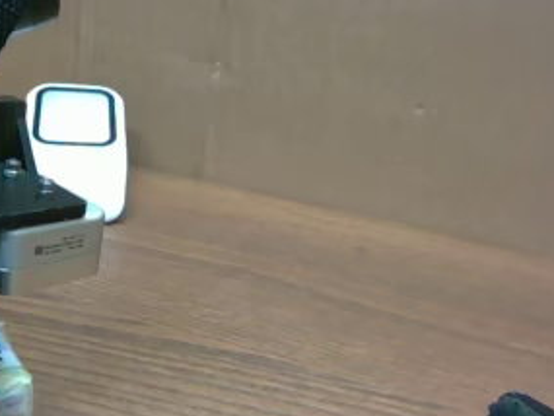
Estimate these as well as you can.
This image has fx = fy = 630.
the surface at x=399, y=104 to the surface at x=6, y=187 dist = 453 mm
the surface at x=463, y=346–the surface at x=269, y=201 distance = 240 mm
measured distance the surface at x=288, y=172 to the surface at x=358, y=109 = 92 mm
depth reading for the surface at x=463, y=346 = 465 mm
distance from camera to the surface at x=358, y=109 = 601 mm
